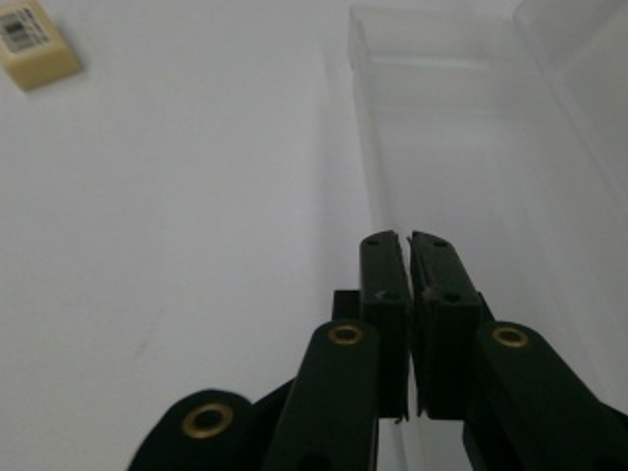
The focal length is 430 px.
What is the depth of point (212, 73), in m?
0.177
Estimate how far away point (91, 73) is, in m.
0.170
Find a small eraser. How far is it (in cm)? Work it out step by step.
Pixel: (38, 61)
Edges: (1, 61), (53, 26)
Apparent size = √((53 - 1)² + (61 - 26)²) = 63 px
Actual size ≈ 2.3 cm
Depth = focal length × actual size / apparent size = 430 × 2.3 / 63 = 15.7 cm
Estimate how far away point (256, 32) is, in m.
0.191
